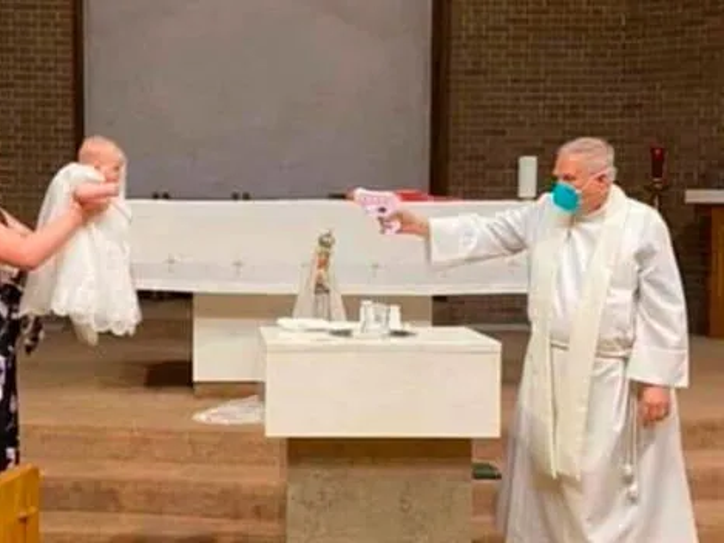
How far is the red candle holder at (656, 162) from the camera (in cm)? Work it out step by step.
Endpoints: (657, 145), (657, 178)
Real size ≈ 20.0 cm
Apparent size = 178 - 145 = 33 px
Focal length ≈ 1240 px
Distance from the camera = focal length * real size / apparent size = 1240 * 20.0 / 33 = 751.5 cm
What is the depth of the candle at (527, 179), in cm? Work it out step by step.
Endpoints: (527, 155), (527, 199)
Real size ≈ 18.8 cm
Apparent size = 199 - 155 = 44 px
Distance from the camera = focal length * real size / apparent size = 1240 * 18.8 / 44 = 529.8 cm
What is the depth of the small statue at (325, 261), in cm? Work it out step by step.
Endpoints: (327, 230), (320, 291)
Real size ≈ 20.8 cm
Apparent size = sqrt((327 - 320)^2 + (291 - 230)^2) = 61 px
Distance from the camera = focal length * real size / apparent size = 1240 * 20.8 / 61 = 422.8 cm
